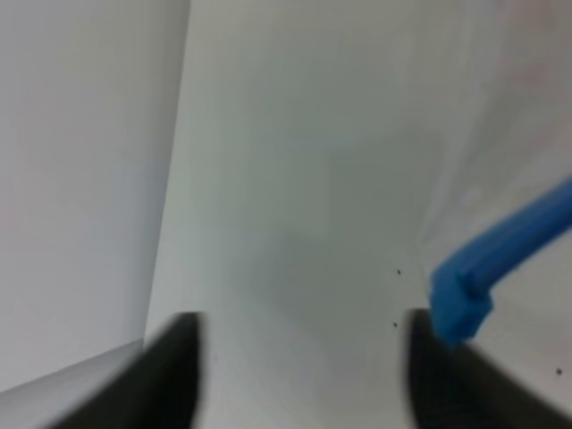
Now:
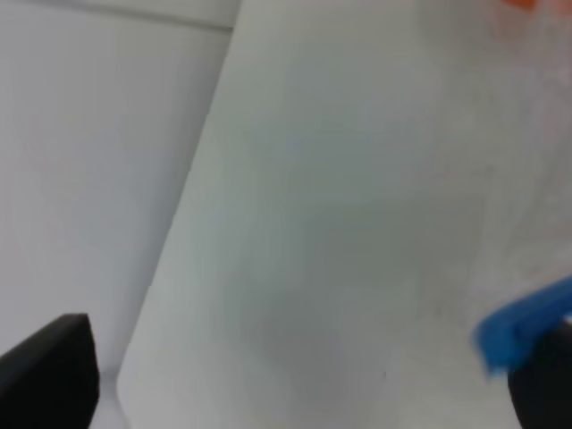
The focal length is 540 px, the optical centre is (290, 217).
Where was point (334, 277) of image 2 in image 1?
[339, 228]
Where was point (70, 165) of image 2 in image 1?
[58, 141]
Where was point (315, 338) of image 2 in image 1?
[327, 291]
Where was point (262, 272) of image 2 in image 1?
[266, 229]
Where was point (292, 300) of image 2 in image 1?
[300, 256]
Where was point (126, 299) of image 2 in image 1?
[139, 270]
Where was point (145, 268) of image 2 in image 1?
[152, 237]
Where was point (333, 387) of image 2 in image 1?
[350, 339]
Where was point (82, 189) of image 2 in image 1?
[75, 164]
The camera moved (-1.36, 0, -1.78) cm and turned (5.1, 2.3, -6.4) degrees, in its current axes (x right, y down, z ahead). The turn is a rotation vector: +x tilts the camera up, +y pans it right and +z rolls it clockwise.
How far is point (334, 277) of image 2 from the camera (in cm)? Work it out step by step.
Match in image 1: (339, 228)
Lens distortion: small
Corrected for the turn = (339, 228) rotated by (-5.1, -2.3, 6.4) degrees = (313, 280)
Parallax in x = 313 − 334 = -21 px
Pixels from centre = 313 − 290 = 23 px
Depth = (focal length × move right − pixels from centre × move ahead) ÷ parallax = (540 × (-1.36) − 23 × (-1.78)) ÷ (-21) = (-734.4 − (-40.94)) ÷ (-21) = -693.46 ÷ (-21) = 33.0 cm
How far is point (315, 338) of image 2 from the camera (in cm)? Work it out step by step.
Match in image 1: (327, 291)
Lens distortion: small
Corrected for the turn = (327, 291) rotated by (-5.1, -2.3, 6.4) degrees = (294, 343)
Parallax in x = 294 − 315 = -21 px
Pixels from centre = 294 − 290 = 4 px
Depth = (focal length × move right − pixels from centre × move ahead) ÷ parallax = (540 × (-1.36) − 4 × (-1.78)) ÷ (-21) = (-734.4 − (-7.12)) ÷ (-21) = -727.28 ÷ (-21) = 34.6 cm
